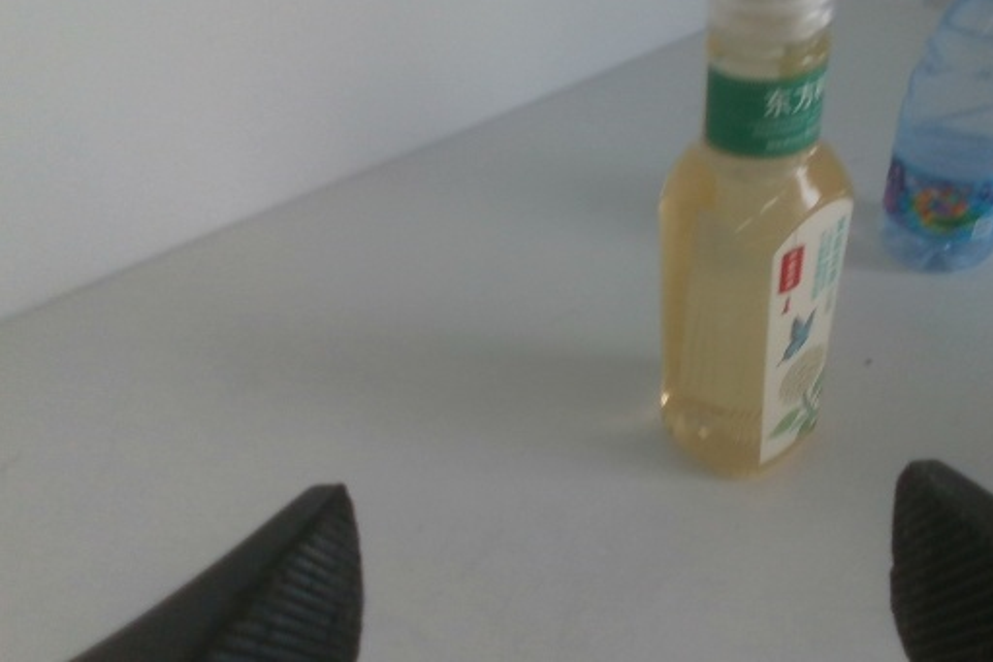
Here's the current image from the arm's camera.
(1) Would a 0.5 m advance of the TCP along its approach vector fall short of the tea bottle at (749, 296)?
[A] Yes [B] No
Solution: B
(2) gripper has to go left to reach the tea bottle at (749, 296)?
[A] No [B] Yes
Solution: A
